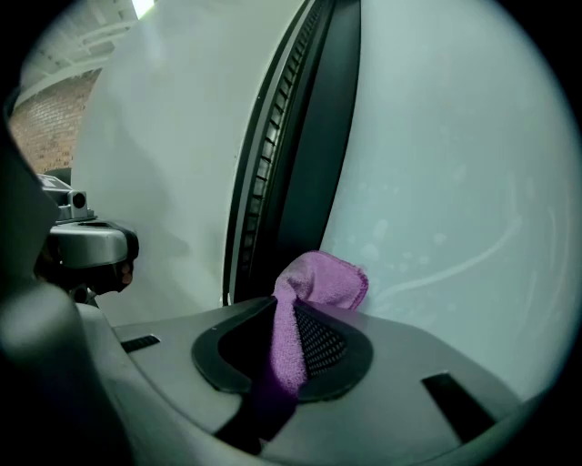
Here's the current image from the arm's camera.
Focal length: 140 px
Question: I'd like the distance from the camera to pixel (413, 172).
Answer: 7.6 cm.

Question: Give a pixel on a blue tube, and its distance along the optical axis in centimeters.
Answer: Blue tube not visible.

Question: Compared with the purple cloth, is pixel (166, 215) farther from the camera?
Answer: Yep.

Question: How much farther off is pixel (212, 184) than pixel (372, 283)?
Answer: 6.6 cm.

